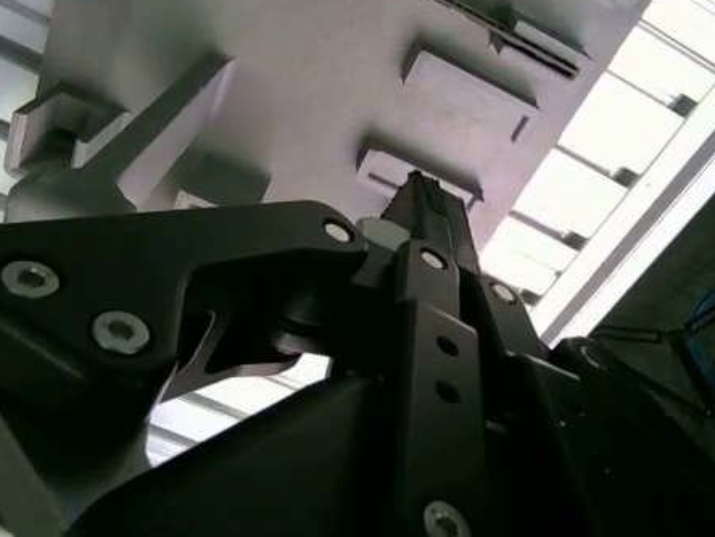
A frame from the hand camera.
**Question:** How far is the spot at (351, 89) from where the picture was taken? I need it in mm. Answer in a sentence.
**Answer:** From the viewpoint of this photo, the spot at (351, 89) is 273 mm away.

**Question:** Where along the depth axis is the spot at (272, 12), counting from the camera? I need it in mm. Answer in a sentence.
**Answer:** The range from the camera to the spot at (272, 12) is 258 mm.

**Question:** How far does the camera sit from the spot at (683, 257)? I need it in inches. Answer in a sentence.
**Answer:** In this image, the depth of the spot at (683, 257) is roughly 47.9 in.

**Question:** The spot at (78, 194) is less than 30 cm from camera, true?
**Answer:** Yes.

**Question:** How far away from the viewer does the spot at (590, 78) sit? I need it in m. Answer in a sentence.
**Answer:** The spot at (590, 78) is at a depth of 0.262 m.

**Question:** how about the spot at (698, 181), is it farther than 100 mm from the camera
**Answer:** Yes.

